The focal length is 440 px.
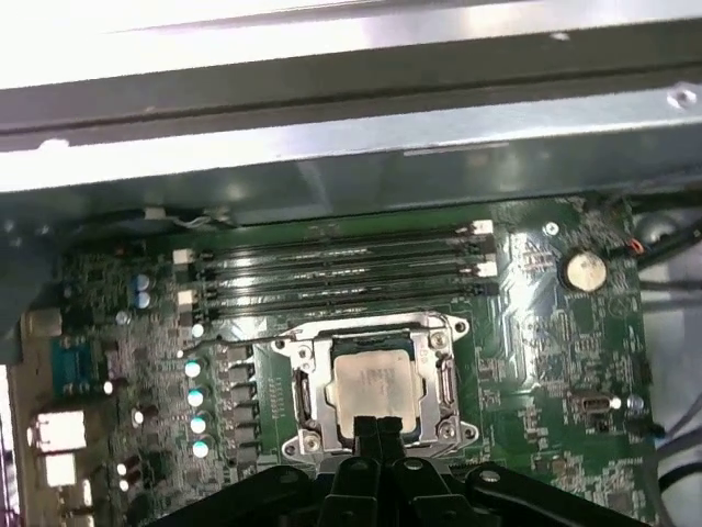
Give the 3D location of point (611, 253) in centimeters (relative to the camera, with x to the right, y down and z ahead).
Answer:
(13.6, -0.8, 22.3)

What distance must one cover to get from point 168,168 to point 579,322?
21.7cm

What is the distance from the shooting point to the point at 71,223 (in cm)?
17.6

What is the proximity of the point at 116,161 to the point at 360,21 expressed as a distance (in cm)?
5.1

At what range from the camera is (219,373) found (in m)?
0.23

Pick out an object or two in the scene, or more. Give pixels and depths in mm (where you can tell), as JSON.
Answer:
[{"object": "motherboard", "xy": [527, 363], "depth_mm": 226}, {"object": "thin wire lever", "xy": [250, 342]}, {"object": "coin cell battery", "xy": [584, 267], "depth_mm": 220}, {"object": "cpu cover", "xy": [320, 384], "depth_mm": 220}]

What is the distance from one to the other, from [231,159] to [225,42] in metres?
0.02

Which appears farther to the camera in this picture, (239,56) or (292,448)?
(292,448)

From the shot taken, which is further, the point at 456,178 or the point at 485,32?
the point at 456,178

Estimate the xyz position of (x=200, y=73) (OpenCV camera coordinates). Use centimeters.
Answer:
(-2.7, -3.5, 7.8)

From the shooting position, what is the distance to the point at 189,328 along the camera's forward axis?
228 millimetres

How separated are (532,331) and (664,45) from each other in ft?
0.56

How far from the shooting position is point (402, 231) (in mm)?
225

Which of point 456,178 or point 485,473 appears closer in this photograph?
point 485,473

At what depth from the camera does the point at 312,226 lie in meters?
0.23

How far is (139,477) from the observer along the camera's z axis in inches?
8.89

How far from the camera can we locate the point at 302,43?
0.08m

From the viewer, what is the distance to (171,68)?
3.07 inches
